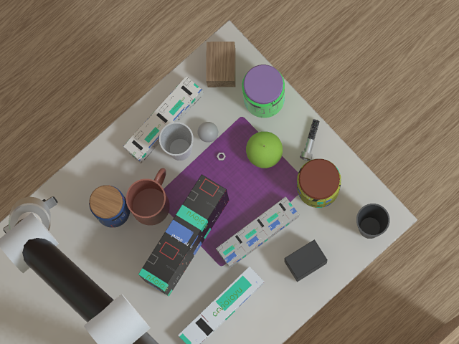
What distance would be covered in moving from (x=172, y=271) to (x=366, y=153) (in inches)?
47.77

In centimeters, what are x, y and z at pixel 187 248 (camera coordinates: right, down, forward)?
(-8.2, 14.9, 291.9)

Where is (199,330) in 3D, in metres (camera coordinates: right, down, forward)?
(-0.060, 0.318, 2.999)

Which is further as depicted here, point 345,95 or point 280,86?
point 345,95

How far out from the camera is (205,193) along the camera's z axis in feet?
9.634

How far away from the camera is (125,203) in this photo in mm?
2981

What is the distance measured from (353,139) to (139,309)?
1152 millimetres

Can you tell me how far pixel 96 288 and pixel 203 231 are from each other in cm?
50.2

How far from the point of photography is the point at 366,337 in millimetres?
3915

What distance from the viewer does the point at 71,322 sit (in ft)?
9.997

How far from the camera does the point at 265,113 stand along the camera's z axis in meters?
3.058

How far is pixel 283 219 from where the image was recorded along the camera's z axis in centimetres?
302.8

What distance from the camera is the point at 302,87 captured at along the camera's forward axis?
4038mm

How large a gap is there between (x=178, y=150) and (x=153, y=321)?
0.358 m

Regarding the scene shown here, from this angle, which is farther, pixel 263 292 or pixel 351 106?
pixel 351 106

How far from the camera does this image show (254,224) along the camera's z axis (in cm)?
302.8
